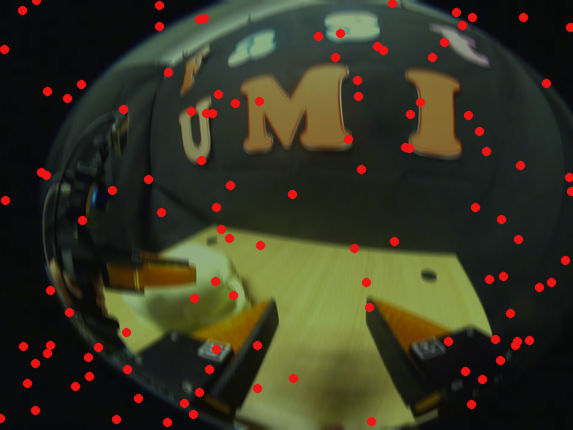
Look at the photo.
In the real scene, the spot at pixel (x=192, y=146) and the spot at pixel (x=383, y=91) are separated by seventy-seven centimetres, point to point.
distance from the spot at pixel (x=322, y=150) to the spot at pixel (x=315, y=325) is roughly fifty-two centimetres
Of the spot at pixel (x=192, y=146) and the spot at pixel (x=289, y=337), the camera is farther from the spot at pixel (x=192, y=146).
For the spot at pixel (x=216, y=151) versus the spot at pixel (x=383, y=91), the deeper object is the spot at pixel (x=216, y=151).
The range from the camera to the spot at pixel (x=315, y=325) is thirty-five centimetres.
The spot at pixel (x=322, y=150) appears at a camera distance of fifty-three centimetres.
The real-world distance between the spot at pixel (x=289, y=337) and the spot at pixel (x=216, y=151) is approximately seventy-four centimetres.
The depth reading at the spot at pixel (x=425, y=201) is forty-six centimetres.
